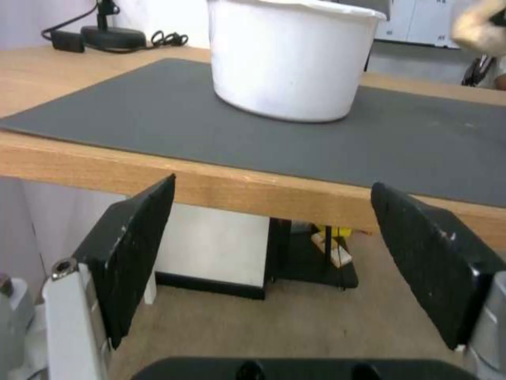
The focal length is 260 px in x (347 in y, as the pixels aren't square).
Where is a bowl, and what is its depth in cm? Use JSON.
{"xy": [290, 57], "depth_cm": 26.1}
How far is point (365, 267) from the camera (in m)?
1.348
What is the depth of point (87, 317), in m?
0.067
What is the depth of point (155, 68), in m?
0.454
